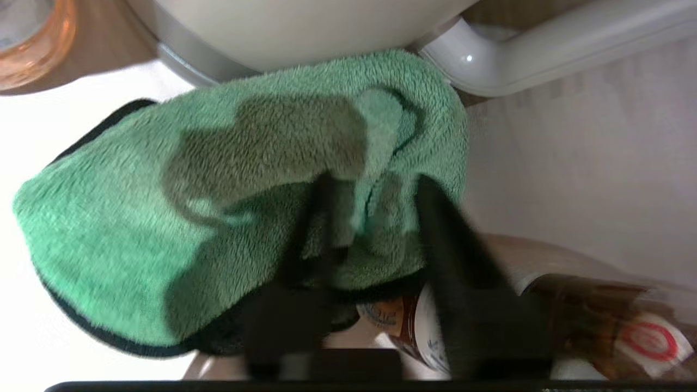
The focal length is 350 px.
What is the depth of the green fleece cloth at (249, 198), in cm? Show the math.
Real size ~ 17.7 cm
Opposite edges: (33, 262), (465, 135)
Size in the image = sqrt((465 - 33)**2 + (262 - 135)**2) = 450 px
Distance from the camera = focal length * real size / size in the image = 350 * 17.7 / 450 = 13.8 cm
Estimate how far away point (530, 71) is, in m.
0.14
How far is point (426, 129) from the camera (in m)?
0.15
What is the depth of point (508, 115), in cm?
18.7
